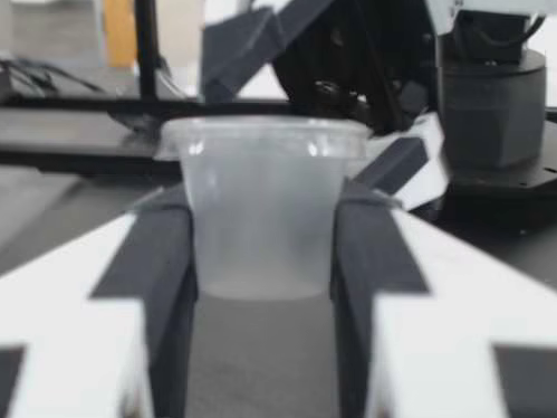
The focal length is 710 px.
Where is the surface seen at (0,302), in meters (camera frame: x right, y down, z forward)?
(-0.028, 0.009, 0.071)

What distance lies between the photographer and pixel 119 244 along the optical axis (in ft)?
0.286

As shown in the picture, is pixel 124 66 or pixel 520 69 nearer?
pixel 520 69

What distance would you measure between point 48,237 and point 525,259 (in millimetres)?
333

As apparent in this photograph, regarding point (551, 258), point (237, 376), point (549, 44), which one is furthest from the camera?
point (549, 44)

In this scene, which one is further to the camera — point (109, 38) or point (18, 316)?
point (109, 38)

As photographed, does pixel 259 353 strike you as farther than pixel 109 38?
No

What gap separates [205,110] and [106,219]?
10.55 inches

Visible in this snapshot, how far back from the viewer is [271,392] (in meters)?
0.348

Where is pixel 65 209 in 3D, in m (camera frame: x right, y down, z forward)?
(-0.170, 0.000, 0.561)

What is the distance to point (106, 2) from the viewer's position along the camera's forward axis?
13.195 feet

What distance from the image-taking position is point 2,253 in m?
0.489

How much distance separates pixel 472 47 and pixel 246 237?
0.486 meters

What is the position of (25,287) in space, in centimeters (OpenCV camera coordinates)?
(-2.7, 0.8, 7.4)

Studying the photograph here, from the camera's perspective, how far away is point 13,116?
31.33 inches

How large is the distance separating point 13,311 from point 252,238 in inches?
1.67

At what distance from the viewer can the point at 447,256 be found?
82 millimetres

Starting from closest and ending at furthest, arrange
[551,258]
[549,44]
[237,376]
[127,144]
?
[237,376], [551,258], [127,144], [549,44]

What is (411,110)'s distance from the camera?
0.274 m

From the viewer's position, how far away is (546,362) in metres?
0.061

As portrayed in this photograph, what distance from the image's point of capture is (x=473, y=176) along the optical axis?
0.535m

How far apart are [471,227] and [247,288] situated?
17.44 inches

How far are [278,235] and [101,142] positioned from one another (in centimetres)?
63.6
